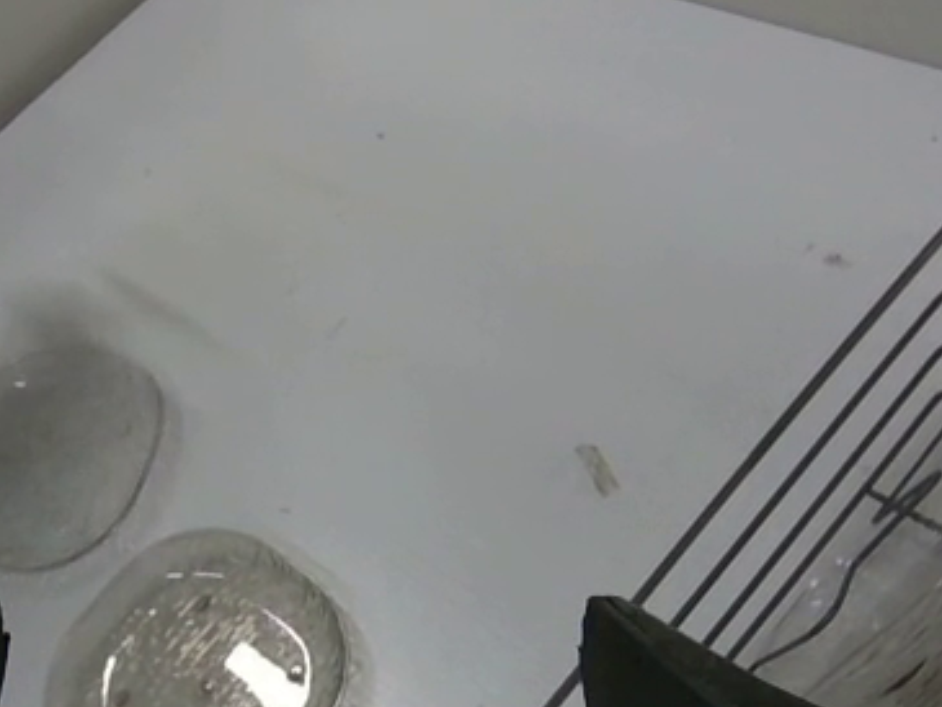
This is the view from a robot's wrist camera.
forward fingertip travel left to the dish rack at pixel (821,455): 23 cm
forward fingertip travel left to the smoky plate at pixel (202,682): 16 cm
the smoky plate at pixel (202,682) left or right of hand: Left
